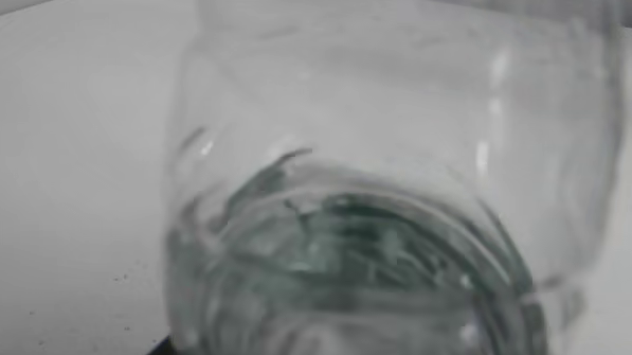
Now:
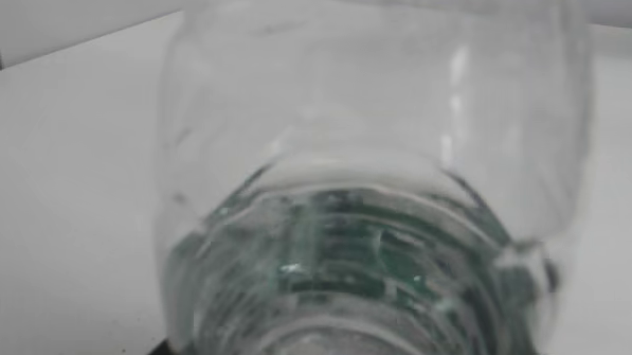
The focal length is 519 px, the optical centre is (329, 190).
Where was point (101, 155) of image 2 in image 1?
[25, 139]
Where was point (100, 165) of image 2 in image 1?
[24, 151]
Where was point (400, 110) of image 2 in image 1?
[341, 97]
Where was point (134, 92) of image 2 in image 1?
[64, 72]
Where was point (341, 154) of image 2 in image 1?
[280, 141]
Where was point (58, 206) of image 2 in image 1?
out of view
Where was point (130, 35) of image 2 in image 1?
[60, 10]
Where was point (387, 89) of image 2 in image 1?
[329, 76]
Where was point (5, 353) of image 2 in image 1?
out of view
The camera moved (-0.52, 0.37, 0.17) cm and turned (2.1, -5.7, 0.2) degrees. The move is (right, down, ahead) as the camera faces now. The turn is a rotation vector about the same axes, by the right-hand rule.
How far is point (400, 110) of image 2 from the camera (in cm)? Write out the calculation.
In image 1: (341, 97)
Lens distortion: small
Corrected for the turn = (341, 97) rotated by (-2.1, 5.7, -0.2) degrees = (392, 116)
Parallax in x = 392 - 400 = -8 px, too small to triangulate
Depth ≈ 35.9 cm
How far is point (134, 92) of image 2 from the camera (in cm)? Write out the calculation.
In image 1: (64, 72)
Lens distortion: small
Corrected for the turn = (64, 72) rotated by (-2.1, 5.7, -0.2) degrees = (127, 97)
Parallax in x = 127 - 134 = -7 px, too small to triangulate
Depth ≈ 37.0 cm
